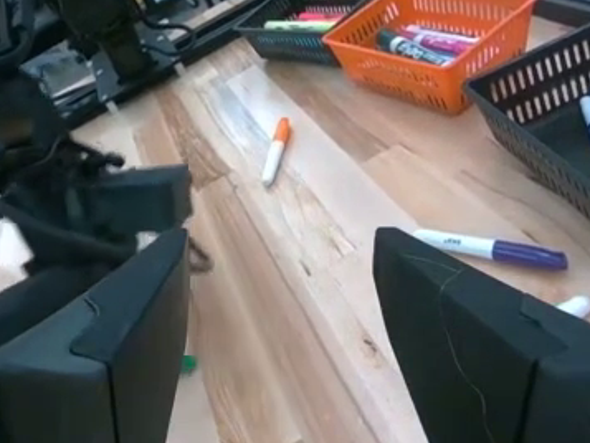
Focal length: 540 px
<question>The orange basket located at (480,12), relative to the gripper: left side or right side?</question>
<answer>Right.</answer>
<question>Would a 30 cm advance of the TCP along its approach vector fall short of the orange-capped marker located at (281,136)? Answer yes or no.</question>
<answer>Yes.</answer>
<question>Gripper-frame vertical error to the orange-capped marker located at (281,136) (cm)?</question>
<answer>Down by 10.7 cm.</answer>
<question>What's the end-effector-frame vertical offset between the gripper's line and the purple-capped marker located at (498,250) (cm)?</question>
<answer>Down by 10.7 cm.</answer>
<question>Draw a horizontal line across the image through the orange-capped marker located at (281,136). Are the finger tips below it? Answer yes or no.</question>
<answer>Yes.</answer>
